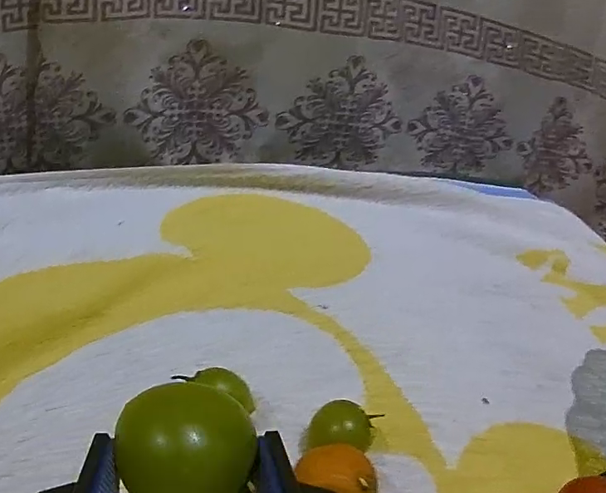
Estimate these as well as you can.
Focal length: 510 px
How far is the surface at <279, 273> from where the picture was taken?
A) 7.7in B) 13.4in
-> B
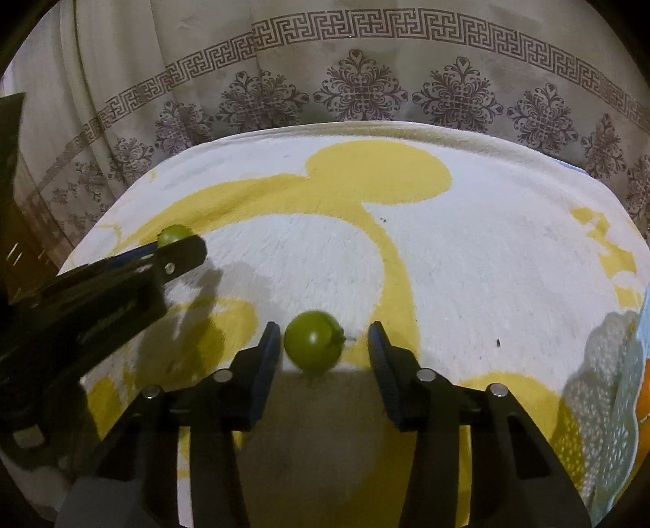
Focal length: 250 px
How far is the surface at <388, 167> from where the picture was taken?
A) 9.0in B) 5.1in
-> A
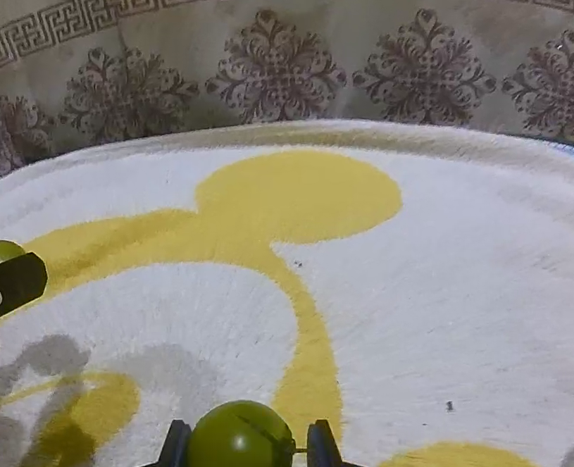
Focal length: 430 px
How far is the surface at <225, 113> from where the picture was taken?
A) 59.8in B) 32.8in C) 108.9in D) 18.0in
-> D
